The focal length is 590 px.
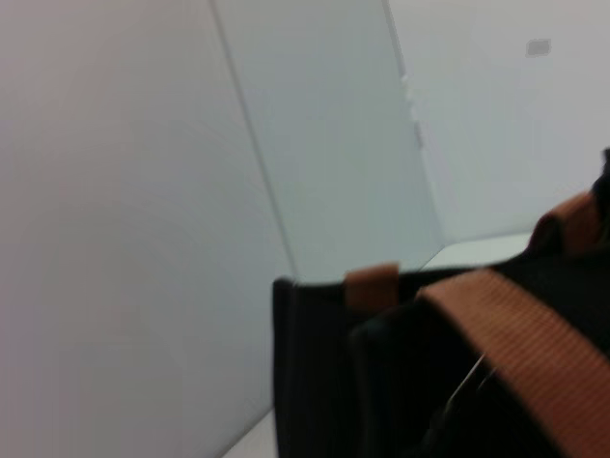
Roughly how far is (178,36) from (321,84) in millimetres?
235

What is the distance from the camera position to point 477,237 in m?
0.954

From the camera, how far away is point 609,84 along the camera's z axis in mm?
809

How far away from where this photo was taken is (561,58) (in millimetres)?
822

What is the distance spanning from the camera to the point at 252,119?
0.629 m

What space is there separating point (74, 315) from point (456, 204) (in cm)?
66.6

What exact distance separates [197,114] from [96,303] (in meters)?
0.208

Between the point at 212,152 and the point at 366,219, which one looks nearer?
the point at 212,152

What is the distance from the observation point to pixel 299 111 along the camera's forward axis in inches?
27.52

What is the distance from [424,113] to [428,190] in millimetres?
124

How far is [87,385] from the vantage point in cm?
44.1

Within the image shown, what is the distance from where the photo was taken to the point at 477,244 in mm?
933

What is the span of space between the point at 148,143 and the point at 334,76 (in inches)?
13.09

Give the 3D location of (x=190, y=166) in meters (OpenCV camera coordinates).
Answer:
(-0.107, -0.058, 0.549)

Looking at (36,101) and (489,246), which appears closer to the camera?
(36,101)

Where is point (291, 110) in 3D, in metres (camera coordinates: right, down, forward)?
(-0.016, -0.138, 0.685)

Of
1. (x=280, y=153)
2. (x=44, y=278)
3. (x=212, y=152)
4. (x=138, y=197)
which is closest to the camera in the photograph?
(x=44, y=278)

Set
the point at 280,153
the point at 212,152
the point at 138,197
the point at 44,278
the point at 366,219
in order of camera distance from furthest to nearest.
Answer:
the point at 366,219, the point at 280,153, the point at 212,152, the point at 138,197, the point at 44,278

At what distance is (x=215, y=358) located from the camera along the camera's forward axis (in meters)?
0.547

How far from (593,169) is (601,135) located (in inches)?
1.92

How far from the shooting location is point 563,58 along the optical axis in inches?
32.34

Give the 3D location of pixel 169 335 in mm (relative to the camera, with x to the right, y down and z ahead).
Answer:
(-117, 92, 507)
